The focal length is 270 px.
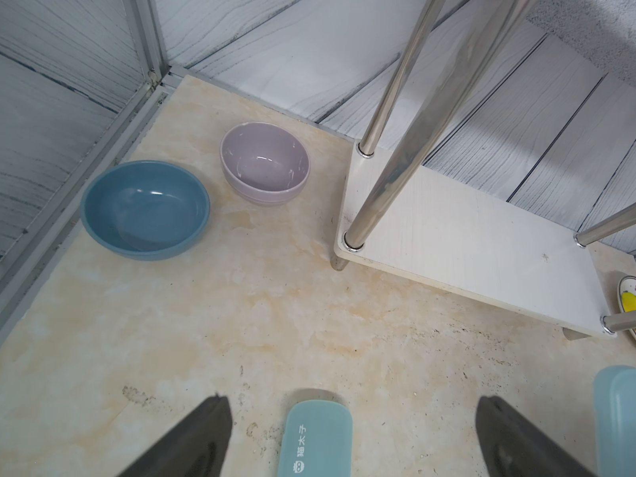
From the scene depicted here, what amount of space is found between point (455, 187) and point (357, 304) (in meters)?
0.25

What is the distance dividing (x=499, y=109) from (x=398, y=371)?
44.4cm

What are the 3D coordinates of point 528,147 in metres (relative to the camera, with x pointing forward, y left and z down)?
(0.483, -0.407, -0.165)

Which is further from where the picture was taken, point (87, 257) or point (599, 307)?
point (599, 307)

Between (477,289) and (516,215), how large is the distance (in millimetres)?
196

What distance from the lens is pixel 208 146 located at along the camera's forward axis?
42.2 cm

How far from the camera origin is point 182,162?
1.309 ft

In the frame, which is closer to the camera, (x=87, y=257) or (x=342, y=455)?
(x=342, y=455)

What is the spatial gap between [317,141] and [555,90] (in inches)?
15.64

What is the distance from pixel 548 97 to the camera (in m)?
0.42

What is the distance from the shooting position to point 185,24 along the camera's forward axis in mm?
452

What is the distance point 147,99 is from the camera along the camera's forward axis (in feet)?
1.52

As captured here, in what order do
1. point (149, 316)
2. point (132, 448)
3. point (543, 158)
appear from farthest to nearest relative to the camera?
point (543, 158)
point (149, 316)
point (132, 448)

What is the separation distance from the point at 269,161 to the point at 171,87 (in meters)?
0.22

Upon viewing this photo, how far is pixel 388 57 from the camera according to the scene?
425 mm

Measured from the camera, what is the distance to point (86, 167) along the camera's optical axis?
40.0 cm

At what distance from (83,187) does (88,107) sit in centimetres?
10.4

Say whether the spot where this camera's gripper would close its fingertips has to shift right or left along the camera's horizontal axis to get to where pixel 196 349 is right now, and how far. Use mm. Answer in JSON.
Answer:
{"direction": "left", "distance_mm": 139}

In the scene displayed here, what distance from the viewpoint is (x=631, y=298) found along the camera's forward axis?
18.31 inches

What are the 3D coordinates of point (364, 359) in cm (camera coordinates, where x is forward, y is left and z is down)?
(33.2, -6.2, 14.6)

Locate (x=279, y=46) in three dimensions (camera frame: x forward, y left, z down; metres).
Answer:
(0.445, 0.056, -0.282)

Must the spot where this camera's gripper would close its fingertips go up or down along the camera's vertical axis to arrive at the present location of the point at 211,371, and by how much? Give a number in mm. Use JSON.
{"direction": "down", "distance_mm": 77}

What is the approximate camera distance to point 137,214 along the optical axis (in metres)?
0.34

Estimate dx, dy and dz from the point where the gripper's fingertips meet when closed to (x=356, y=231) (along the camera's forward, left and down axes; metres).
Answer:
(0.216, -0.036, -0.061)

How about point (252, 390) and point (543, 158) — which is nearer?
point (252, 390)

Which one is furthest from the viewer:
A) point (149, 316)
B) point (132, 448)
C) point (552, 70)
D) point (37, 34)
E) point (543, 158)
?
point (543, 158)

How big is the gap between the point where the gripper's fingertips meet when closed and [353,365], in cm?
25.6
